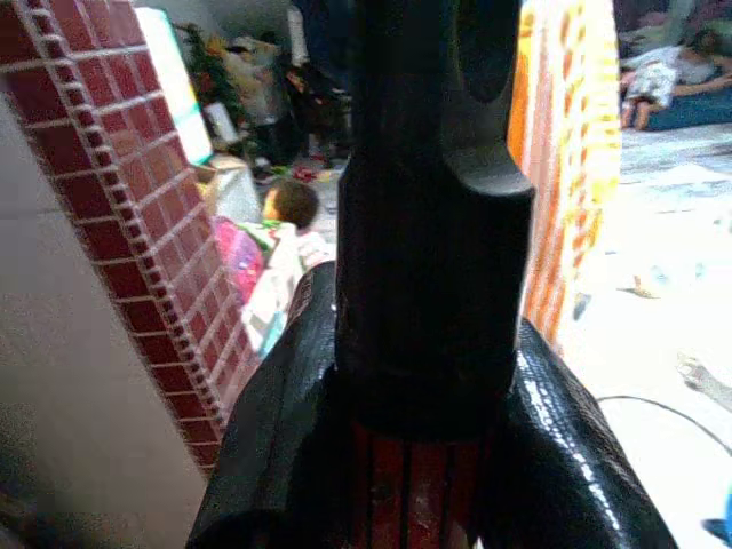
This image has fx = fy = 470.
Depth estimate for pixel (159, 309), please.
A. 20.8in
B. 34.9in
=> A
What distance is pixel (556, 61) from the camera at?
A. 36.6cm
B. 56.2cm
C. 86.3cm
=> C
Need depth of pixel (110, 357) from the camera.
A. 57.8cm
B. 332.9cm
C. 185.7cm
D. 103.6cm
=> A
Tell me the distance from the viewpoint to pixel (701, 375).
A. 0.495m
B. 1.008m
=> B
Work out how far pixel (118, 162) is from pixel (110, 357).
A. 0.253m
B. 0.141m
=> A
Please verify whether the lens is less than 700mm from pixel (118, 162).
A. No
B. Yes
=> B
